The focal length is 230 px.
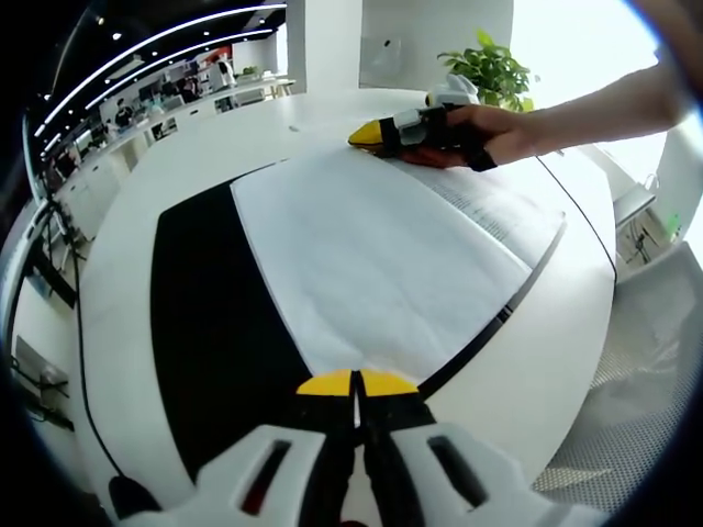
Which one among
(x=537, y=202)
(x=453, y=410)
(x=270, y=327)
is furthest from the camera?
(x=537, y=202)

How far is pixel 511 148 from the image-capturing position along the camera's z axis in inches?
7.58

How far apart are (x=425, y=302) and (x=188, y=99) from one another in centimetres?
446.1

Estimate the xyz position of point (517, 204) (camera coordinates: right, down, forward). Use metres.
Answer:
(0.202, -0.073, 0.230)

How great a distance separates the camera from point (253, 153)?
32.5cm

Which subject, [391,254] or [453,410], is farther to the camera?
[391,254]

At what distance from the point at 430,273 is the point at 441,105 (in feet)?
0.74

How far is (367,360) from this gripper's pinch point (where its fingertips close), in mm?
10

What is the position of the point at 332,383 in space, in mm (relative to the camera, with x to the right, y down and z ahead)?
(-10, 52, 91)

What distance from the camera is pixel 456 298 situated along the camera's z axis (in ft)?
0.49

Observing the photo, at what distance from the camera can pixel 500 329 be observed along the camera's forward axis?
0.448 ft

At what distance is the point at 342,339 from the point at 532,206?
11.14 inches

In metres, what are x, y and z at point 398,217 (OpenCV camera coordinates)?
(0.039, -0.041, 0.203)

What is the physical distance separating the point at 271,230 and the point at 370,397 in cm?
16.4

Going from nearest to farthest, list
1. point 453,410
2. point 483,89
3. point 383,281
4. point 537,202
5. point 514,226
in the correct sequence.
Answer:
point 453,410 → point 383,281 → point 514,226 → point 537,202 → point 483,89

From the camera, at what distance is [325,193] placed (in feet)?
0.76

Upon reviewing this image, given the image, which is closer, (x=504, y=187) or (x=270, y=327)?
(x=270, y=327)

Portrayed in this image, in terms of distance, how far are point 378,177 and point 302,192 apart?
0.09 metres

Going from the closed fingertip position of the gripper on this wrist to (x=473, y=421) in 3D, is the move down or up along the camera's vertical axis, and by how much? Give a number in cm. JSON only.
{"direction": "down", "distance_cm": 3.3}

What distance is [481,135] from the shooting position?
0.22 metres

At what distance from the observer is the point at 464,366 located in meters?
0.12

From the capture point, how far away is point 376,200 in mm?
220

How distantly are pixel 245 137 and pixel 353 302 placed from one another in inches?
17.11

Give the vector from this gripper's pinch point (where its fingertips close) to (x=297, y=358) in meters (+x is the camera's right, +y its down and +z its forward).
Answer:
(-0.038, -0.003, 0.009)

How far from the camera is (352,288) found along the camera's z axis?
0.16 meters

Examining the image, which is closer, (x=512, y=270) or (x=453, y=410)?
(x=453, y=410)

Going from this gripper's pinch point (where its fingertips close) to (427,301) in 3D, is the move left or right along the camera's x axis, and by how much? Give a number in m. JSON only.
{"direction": "right", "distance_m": 0.045}
